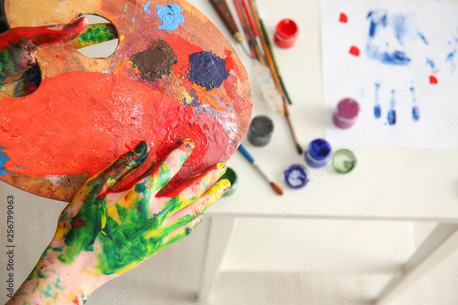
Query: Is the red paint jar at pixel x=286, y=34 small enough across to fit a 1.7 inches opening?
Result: Yes.
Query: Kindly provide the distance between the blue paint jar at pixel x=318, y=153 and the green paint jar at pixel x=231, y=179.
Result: 5 inches.
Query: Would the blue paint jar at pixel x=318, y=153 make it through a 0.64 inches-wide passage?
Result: No.
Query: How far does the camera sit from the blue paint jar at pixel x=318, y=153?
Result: 26 inches.
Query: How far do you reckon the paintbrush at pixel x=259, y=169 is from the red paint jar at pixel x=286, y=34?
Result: 8 inches.
